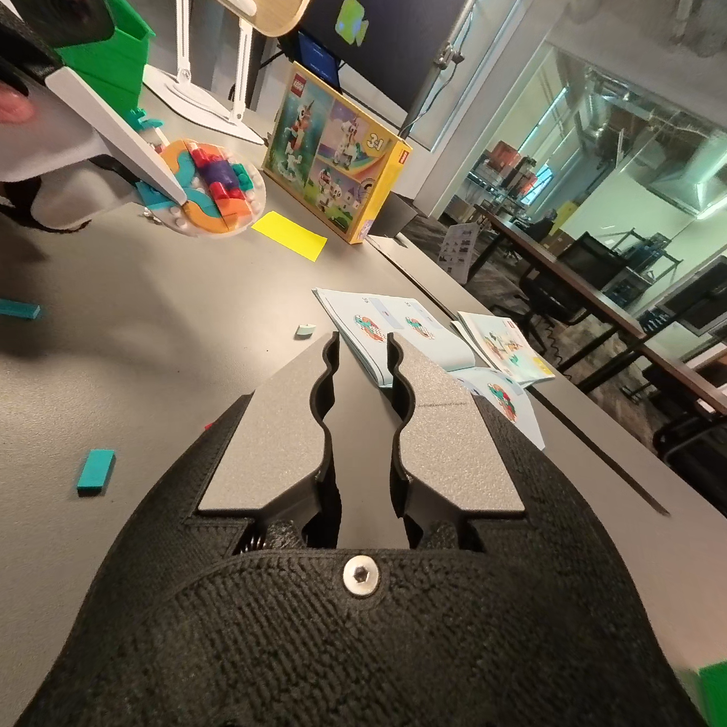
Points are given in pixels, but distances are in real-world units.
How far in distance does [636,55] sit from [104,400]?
18.606ft

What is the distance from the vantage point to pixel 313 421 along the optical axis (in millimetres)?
85

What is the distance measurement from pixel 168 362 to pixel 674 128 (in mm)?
6800

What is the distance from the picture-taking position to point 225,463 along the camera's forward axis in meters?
0.074

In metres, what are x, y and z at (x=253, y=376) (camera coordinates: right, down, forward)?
(-0.072, 0.008, 0.200)

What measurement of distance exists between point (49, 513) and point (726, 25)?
16.903 ft

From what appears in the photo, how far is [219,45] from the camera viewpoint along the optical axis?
2005 mm

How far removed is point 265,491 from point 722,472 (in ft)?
7.136

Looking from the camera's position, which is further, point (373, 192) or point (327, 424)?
point (373, 192)

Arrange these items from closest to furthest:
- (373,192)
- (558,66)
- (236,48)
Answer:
(373,192)
(236,48)
(558,66)

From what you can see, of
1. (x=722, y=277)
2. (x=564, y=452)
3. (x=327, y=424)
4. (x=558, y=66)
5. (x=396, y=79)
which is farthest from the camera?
(x=558, y=66)

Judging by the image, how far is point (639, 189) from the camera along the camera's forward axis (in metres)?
4.808

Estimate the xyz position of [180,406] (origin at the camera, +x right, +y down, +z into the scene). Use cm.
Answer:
(-9.7, 2.3, 16.2)

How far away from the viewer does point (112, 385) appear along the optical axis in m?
0.153

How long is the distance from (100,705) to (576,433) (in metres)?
0.470

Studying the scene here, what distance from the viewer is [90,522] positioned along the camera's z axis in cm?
11.5

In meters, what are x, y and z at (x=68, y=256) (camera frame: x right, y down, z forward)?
(-0.185, -0.067, 0.193)

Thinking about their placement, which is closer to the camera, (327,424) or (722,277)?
(327,424)

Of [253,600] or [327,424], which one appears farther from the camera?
[327,424]

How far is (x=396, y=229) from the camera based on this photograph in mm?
595

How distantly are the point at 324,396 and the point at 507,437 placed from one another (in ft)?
0.186

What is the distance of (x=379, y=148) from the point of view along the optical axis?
0.385 meters

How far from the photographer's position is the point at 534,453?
2.99 inches
